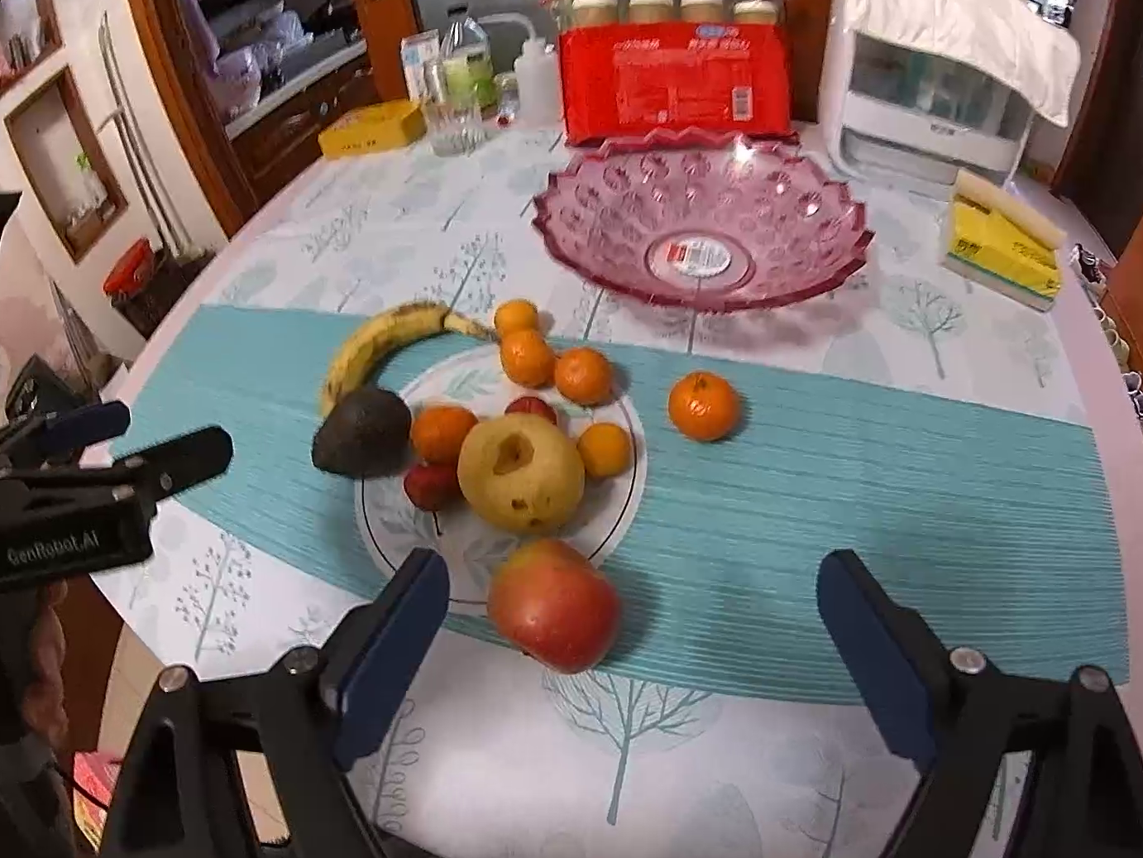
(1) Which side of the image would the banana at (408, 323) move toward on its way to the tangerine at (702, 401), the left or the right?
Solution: right
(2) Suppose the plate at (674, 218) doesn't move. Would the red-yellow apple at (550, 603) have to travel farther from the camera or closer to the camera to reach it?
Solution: farther
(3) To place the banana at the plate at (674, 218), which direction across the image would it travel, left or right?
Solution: right
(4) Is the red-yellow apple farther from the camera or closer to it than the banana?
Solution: closer
